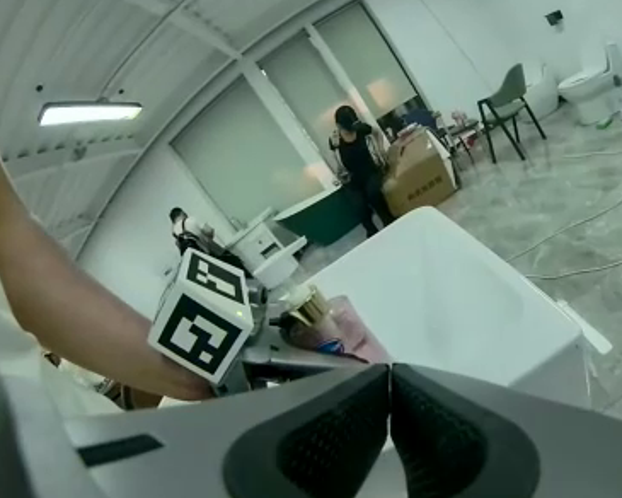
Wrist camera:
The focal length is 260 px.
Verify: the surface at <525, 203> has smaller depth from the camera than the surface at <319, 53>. yep
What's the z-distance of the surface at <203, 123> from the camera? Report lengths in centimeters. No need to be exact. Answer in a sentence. The surface at <203, 123> sits 365 centimetres from the camera.
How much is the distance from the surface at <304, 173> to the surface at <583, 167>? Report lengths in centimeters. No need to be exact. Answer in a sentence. distance from the surface at <304, 173> to the surface at <583, 167> is roughly 329 centimetres
